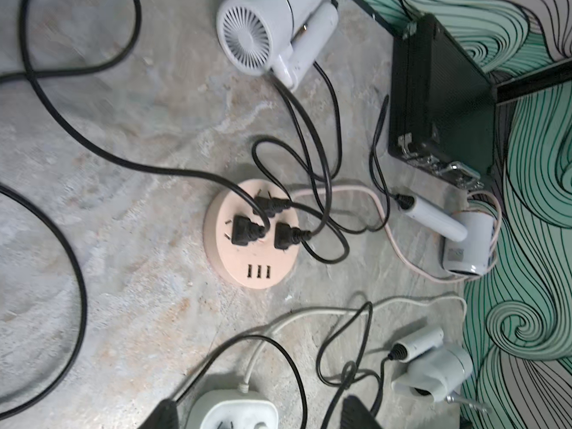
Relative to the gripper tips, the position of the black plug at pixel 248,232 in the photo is higher.
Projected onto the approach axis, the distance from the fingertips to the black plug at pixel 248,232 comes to 18.2 centimeters.
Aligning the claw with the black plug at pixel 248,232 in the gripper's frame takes 0.9 centimeters left and 2.6 centimeters down.
